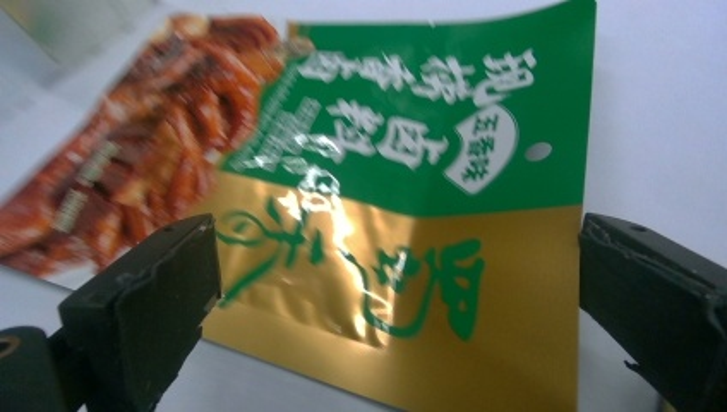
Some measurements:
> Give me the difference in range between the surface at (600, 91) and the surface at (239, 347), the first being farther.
3.5 cm.
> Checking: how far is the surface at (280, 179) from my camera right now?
14.3 cm.
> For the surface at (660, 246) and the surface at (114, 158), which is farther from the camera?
The surface at (114, 158).
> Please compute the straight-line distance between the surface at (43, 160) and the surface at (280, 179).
13.2 cm.
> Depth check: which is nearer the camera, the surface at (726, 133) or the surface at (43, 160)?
The surface at (726, 133).
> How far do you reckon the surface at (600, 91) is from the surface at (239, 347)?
17.2 cm.
